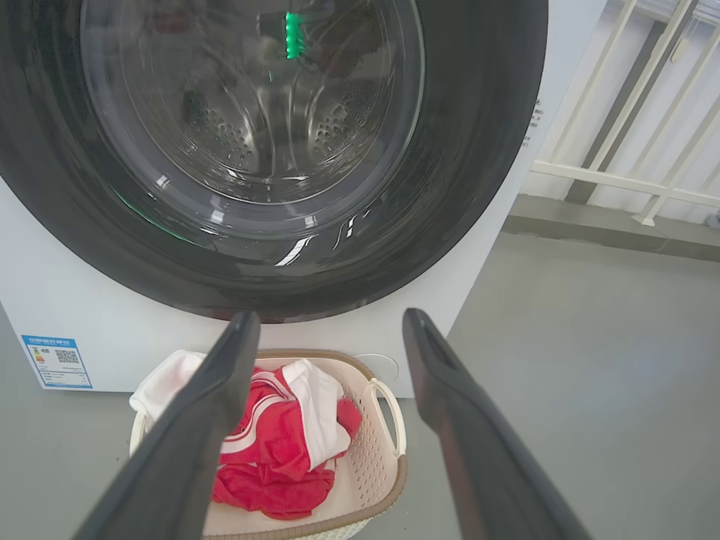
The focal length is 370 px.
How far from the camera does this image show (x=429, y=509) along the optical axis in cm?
50.9

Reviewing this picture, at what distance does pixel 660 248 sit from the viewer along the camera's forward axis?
4.315 feet

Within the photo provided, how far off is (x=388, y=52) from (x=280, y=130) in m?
0.129

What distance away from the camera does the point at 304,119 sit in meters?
0.361

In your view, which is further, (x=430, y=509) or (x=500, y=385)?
(x=500, y=385)

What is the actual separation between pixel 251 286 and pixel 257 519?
0.932 feet

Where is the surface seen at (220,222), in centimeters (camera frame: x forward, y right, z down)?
(39.7, -15.6, -5.4)

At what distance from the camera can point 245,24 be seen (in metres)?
0.298

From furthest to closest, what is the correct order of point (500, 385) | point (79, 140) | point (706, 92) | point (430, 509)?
point (706, 92), point (500, 385), point (430, 509), point (79, 140)

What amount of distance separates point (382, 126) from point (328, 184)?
8.5 cm

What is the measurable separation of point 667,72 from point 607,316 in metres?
0.763

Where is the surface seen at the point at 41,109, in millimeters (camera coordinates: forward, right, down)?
(268, -264, -133)

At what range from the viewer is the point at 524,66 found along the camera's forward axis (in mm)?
297

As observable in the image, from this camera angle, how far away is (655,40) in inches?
41.33

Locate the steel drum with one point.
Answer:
(270, 127)

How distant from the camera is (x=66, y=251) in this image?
0.362 m

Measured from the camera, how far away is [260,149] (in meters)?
0.378

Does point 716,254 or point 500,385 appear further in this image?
point 716,254
